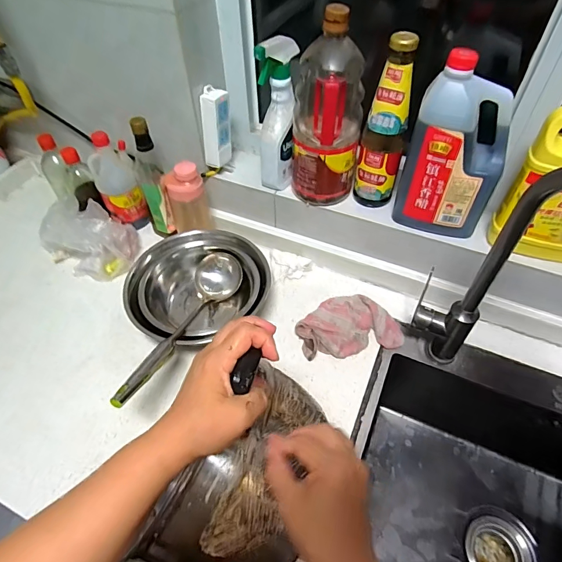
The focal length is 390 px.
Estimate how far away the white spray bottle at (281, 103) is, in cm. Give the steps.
Edge pixels: (277, 35), (277, 190)
Real size ≈ 25.8 cm
Size in pixels = 190 - 35 = 155 px
Distance from the camera = focal length · real size / size in pixels = 390 · 25.8 / 155 = 64.9 cm
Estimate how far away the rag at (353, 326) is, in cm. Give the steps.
Edge pixels: (297, 336), (392, 317)
Real size ≈ 17.1 cm
Size in pixels = √((392 - 297)² + (336 - 317)²) = 97 px
Distance from the camera = focal length · real size / size in pixels = 390 · 17.1 / 97 = 68.8 cm
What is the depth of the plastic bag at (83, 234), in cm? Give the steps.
Edge pixels: (47, 211), (130, 266)
Real size ≈ 19.7 cm
Size in pixels = √((130 - 47)² + (266 - 211)²) = 100 px
Distance from the camera = focal length · real size / size in pixels = 390 · 19.7 / 100 = 76.8 cm
